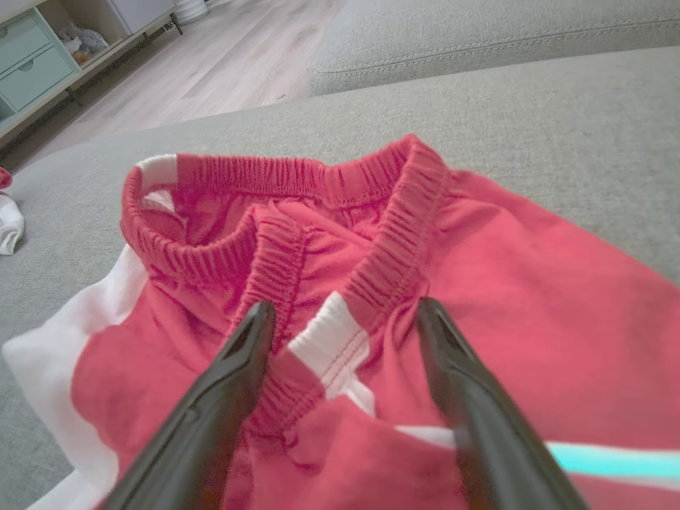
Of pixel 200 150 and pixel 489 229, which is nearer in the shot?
pixel 489 229

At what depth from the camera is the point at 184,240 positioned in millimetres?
152

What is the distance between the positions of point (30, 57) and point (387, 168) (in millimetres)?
2324

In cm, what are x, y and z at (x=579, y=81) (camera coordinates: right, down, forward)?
(13.1, -9.5, 19.5)

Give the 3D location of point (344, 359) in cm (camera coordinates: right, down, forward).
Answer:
(0.1, 3.3, 10.7)

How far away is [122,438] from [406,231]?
0.115 metres

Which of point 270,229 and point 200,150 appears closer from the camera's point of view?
point 270,229

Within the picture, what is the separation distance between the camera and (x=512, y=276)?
0.361ft

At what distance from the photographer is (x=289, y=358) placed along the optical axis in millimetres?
104

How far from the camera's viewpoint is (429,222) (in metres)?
0.127

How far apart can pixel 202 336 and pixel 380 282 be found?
7.1cm

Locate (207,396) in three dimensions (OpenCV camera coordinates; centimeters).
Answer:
(-3.0, 3.2, 7.7)

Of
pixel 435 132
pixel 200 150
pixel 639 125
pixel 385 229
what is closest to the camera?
pixel 385 229

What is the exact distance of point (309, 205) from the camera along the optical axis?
149 mm

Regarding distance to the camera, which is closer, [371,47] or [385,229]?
[385,229]

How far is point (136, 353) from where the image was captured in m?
0.122

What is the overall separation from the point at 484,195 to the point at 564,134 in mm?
65

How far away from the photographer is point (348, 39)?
44.1 cm

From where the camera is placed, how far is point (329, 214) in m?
0.146

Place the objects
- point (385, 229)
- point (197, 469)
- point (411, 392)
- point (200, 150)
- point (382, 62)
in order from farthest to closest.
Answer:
point (382, 62) > point (200, 150) > point (385, 229) > point (411, 392) > point (197, 469)

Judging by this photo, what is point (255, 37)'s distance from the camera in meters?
1.961

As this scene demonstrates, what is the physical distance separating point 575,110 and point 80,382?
24.2 cm

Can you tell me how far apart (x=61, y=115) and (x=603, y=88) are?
2668 millimetres
